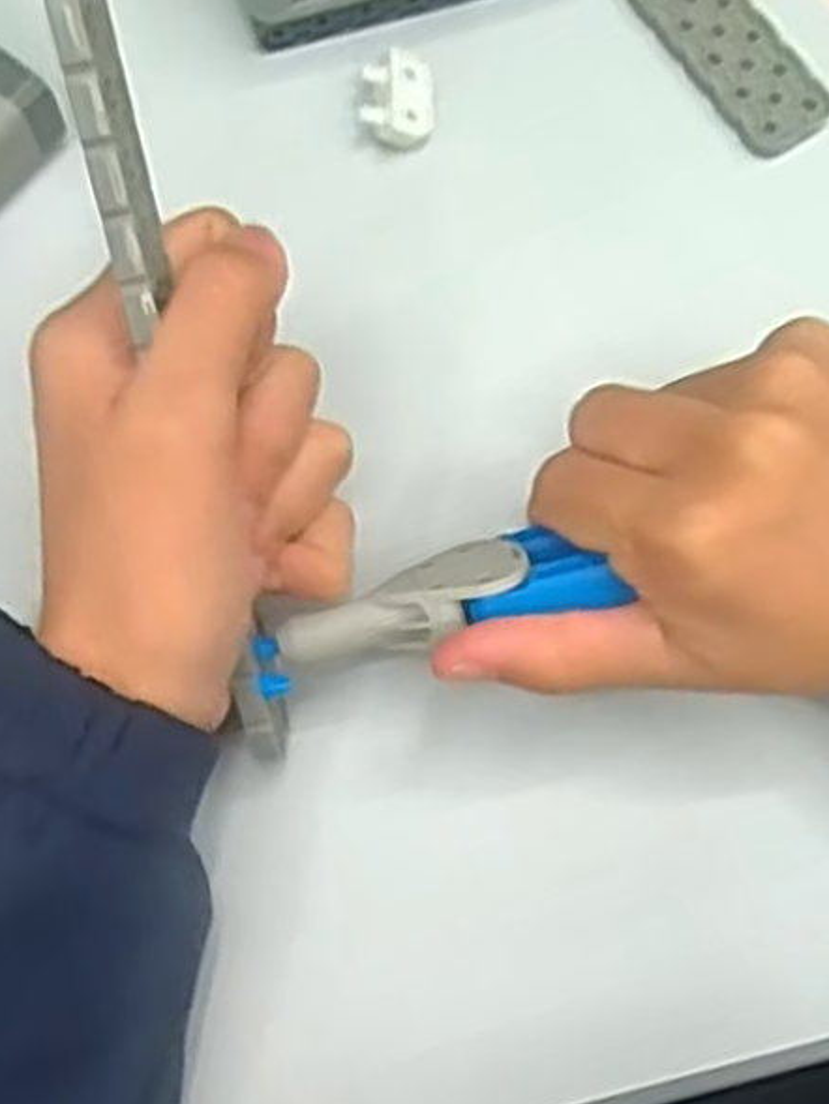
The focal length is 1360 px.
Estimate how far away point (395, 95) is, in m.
0.356
